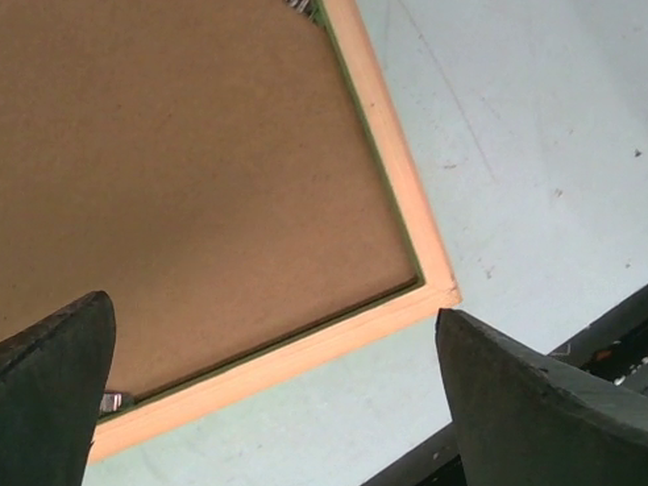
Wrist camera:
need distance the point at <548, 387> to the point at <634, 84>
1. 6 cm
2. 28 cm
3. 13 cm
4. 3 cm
2
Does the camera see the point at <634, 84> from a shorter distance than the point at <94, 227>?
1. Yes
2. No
2
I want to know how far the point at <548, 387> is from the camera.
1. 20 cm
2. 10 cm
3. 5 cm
2
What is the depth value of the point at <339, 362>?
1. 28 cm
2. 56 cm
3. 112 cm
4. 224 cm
1
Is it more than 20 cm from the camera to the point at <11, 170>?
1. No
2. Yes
2
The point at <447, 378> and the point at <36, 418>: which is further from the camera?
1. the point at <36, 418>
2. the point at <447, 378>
2
